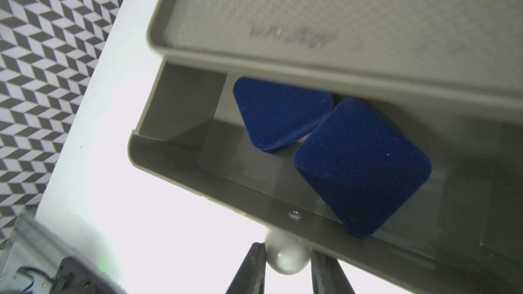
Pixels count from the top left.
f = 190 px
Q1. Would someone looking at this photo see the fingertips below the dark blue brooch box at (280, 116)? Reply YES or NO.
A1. YES.

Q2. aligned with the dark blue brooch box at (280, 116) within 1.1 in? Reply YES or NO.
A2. NO.

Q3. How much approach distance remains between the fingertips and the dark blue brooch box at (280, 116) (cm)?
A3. Around 6.3 cm.

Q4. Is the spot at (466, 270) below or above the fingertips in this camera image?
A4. Below.

